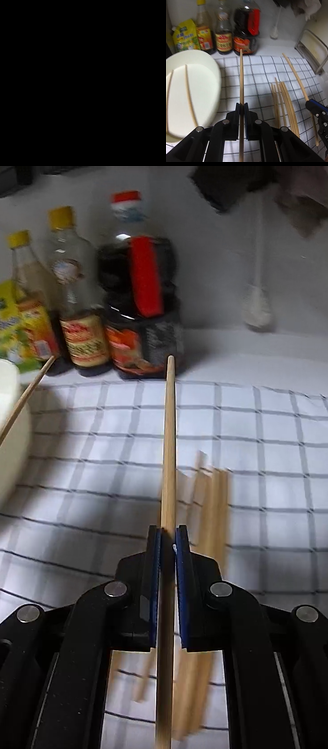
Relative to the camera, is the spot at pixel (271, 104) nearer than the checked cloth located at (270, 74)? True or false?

True.

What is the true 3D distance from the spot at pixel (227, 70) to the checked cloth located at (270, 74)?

15.3 centimeters.

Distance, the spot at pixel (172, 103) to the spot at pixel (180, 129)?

8.6 centimeters.

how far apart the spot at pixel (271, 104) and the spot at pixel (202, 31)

33.3 centimeters.

